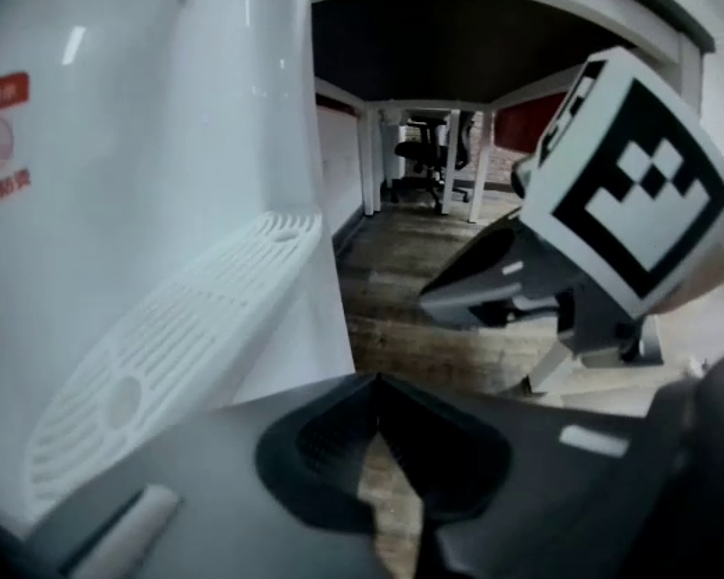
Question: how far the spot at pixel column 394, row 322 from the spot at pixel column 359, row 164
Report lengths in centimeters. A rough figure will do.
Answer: about 106 centimeters

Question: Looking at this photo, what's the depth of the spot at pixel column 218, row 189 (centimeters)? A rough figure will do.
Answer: about 11 centimeters

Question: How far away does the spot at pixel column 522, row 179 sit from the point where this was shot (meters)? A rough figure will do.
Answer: about 0.09 meters

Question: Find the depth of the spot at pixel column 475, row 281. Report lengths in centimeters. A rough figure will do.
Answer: about 12 centimeters

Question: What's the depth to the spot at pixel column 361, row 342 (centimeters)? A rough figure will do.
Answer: about 62 centimeters

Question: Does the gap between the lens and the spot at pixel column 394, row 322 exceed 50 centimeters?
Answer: yes

